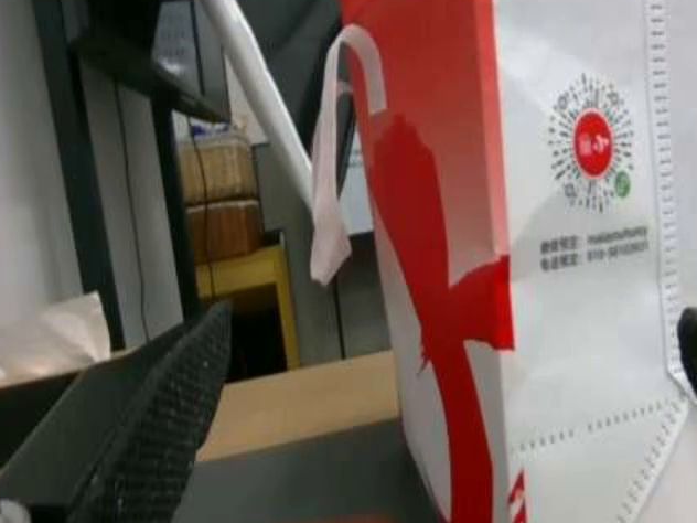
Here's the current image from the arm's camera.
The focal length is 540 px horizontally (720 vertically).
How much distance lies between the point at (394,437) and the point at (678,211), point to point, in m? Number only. 0.358
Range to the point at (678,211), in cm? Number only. 22.7
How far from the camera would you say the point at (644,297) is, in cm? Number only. 22.6
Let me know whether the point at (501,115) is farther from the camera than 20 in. no
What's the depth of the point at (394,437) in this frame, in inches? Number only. 21.1
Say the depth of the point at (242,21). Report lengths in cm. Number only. 93.5
